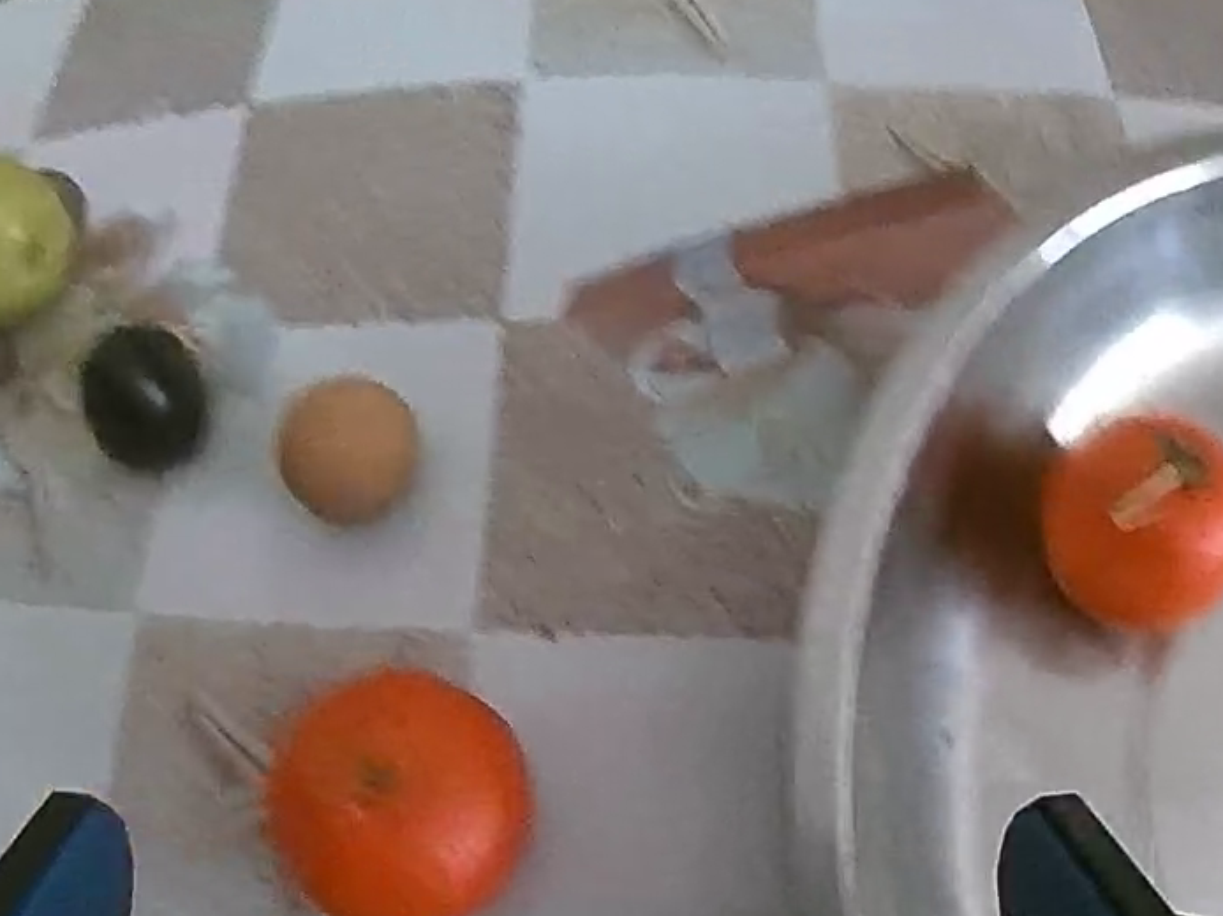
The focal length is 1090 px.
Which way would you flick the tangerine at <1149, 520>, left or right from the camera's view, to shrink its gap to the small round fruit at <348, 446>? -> Left
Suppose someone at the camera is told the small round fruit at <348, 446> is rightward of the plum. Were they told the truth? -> Yes
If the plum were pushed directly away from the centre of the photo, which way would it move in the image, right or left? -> Left
